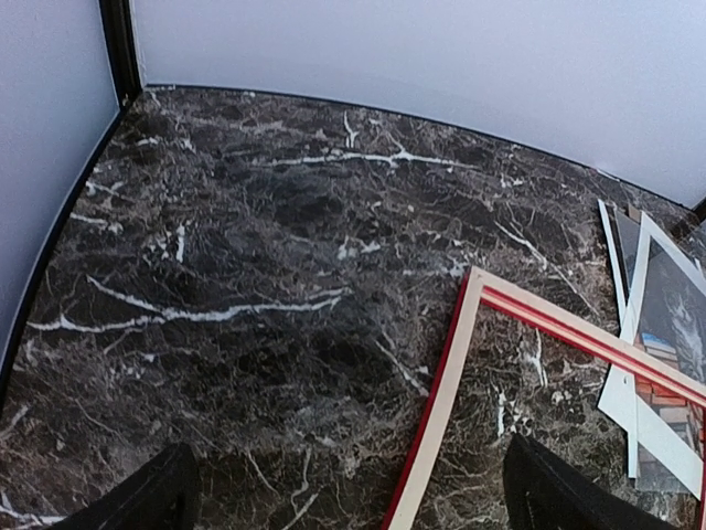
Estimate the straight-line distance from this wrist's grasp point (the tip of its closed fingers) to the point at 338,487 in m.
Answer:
0.182

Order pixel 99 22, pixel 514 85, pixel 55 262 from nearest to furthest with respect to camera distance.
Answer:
1. pixel 55 262
2. pixel 99 22
3. pixel 514 85

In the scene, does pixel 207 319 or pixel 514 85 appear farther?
pixel 514 85

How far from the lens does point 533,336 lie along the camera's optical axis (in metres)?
0.340

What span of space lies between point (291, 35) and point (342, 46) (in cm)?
6.6

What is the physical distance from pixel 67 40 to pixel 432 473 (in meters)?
0.561

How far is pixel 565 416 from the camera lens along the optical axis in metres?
0.299

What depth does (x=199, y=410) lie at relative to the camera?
0.824 feet

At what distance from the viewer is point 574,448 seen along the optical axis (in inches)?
11.13

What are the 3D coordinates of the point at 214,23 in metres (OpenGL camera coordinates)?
(-0.163, 0.306, -0.392)

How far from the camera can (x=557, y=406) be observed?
0.303 m

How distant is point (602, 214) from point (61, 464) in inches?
27.08

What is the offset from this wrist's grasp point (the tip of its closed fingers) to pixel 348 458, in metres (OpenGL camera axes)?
(0.001, -0.087, -0.161)

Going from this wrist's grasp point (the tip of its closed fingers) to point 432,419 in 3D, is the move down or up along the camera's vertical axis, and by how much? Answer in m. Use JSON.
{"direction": "down", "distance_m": 0.059}

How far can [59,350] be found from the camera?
0.804ft

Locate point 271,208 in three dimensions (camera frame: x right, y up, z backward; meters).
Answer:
(-0.069, 0.056, -0.359)

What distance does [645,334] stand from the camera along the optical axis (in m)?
0.369

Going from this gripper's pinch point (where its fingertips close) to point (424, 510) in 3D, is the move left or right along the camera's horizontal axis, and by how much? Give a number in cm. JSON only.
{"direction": "right", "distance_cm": 5.8}

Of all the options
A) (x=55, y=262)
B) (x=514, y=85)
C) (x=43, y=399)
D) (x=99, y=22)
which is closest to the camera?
(x=43, y=399)

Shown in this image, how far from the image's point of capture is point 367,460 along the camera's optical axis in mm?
255

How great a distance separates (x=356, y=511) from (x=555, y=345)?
251 millimetres

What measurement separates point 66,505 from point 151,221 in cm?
25.9

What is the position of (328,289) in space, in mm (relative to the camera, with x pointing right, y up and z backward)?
(-13, -20, -325)

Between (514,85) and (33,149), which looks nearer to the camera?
(33,149)

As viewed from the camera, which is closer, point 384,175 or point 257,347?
point 257,347

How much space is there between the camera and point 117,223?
31.7 cm

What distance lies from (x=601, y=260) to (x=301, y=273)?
391 millimetres
